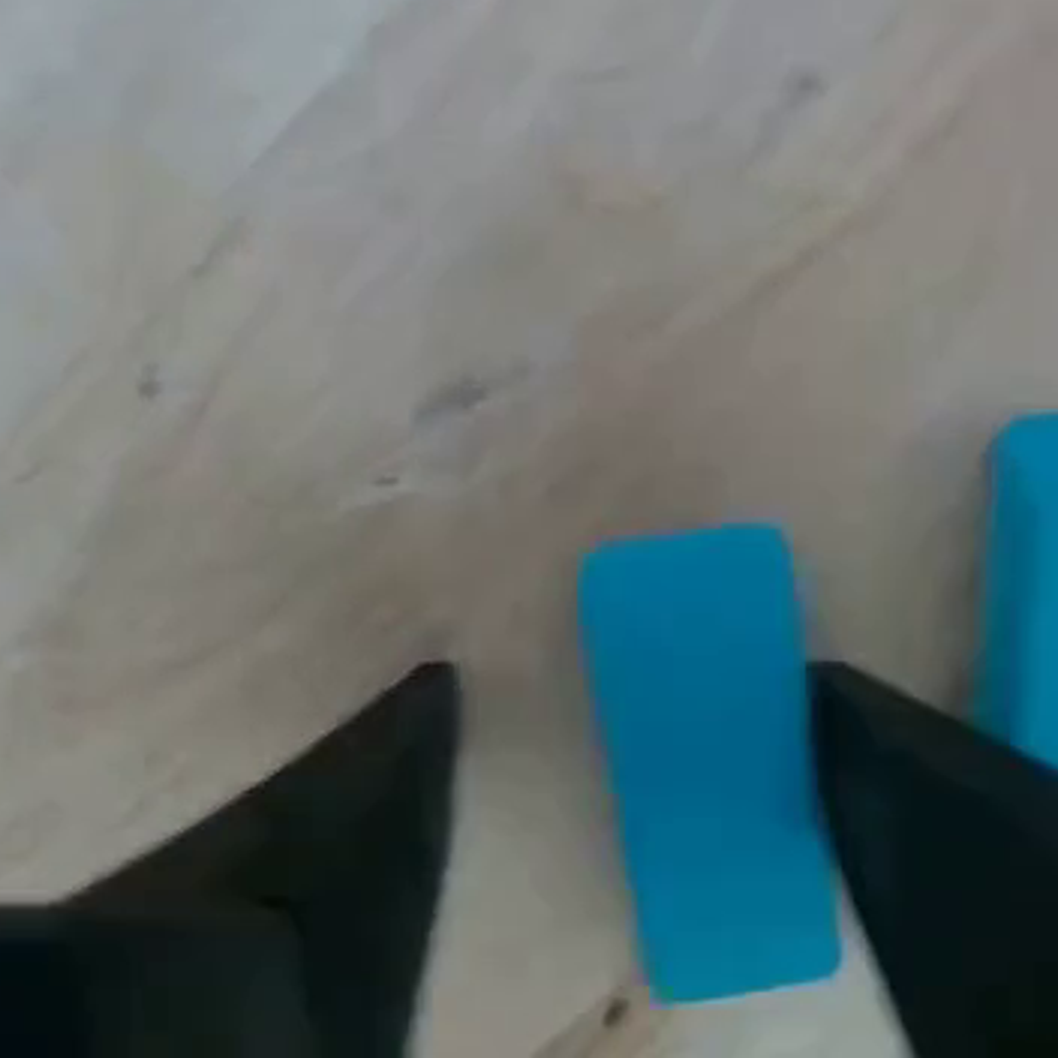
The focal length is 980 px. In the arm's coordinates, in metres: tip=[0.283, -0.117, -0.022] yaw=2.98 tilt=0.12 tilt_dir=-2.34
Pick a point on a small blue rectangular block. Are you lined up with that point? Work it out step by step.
Small blue rectangular block: at (692, 620)
Spot straight below the gripper: (626, 695)
Error right in the picture ≈ 0.003 m
Error up in the picture ≈ 0.015 m
Picture right, in the arm's axes = (cos(yaw), sin(yaw)) = (cos(2.98), sin(2.98)) = (-0.987, 0.161)
Picture up, in the arm's axes = (-sin(yaw), cos(yaw)) = (-0.161, -0.987)
Move = error right · picture right + error up · picture up = 0.003 · (-0.987, 0.161) + 0.015 · (-0.161, -0.987) = (-0.005, -0.014) m
Target = tip + move = (0.283, -0.117) + (-0.005, -0.014) = (0.278, -0.131) m
Length of the move = √((-0.005)² + (-0.014)²) = 0.015 m
Lined up (within 0.02 m)? 0.015 < 0.02, so yes
